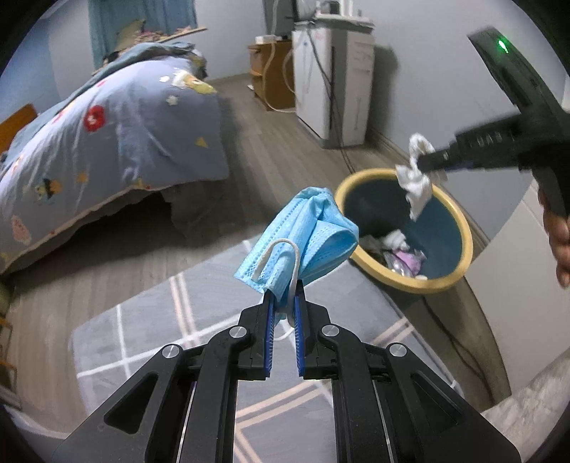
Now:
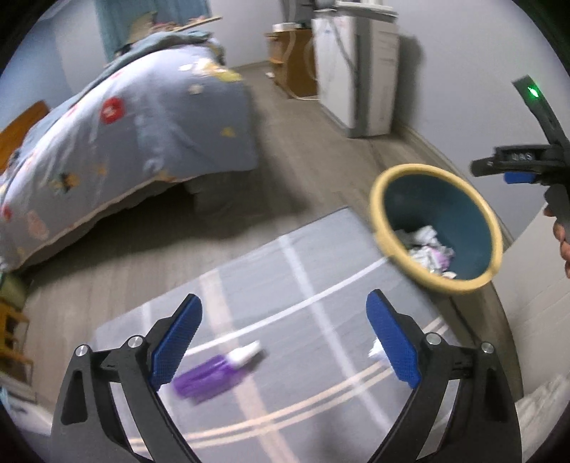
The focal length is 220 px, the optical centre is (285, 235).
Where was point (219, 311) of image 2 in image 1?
[185, 311]
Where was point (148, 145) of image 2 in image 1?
[127, 153]
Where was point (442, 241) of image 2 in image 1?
[412, 244]
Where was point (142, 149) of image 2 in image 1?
[121, 157]
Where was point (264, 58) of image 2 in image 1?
[246, 71]
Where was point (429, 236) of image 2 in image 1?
[398, 240]
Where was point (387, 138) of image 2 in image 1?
[361, 148]
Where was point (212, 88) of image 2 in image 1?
[188, 100]
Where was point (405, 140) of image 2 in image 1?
[379, 150]
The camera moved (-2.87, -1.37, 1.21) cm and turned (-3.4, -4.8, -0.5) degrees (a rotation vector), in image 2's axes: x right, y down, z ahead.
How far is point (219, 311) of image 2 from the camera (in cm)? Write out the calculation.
Match in image 1: (185, 311)
Lens distortion: too large to triangulate
Estimated depth ≈ 27.8 cm
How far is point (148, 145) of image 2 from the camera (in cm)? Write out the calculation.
Match in image 1: (127, 153)
Lens distortion: too large to triangulate
Estimated depth ≈ 43.6 cm
